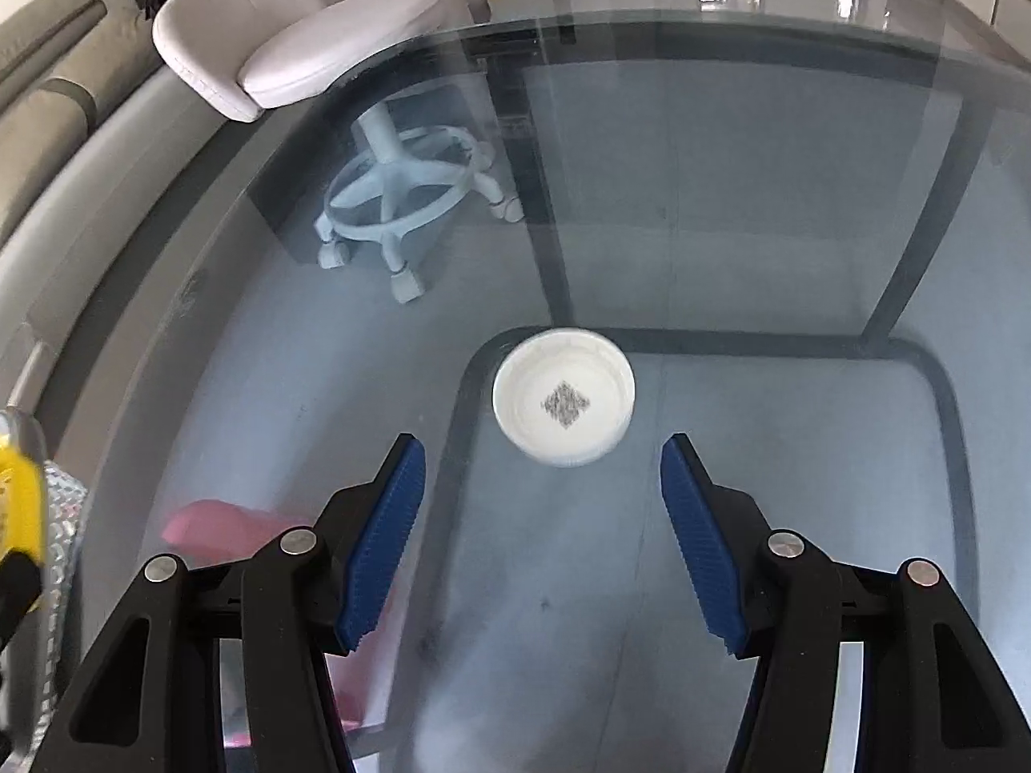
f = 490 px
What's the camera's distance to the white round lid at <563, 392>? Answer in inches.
Maybe 5.5 inches.
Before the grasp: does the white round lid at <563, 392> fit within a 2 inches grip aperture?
Yep.
